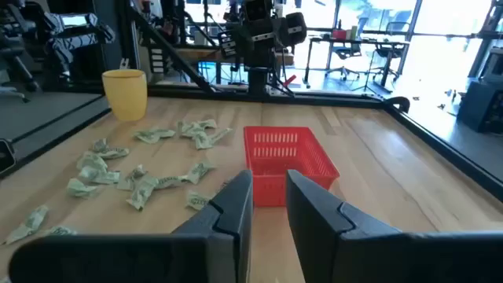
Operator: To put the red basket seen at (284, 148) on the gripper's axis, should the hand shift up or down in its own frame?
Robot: down
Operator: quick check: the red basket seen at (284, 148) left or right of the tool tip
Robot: right
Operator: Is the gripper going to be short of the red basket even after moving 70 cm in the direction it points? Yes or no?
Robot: no
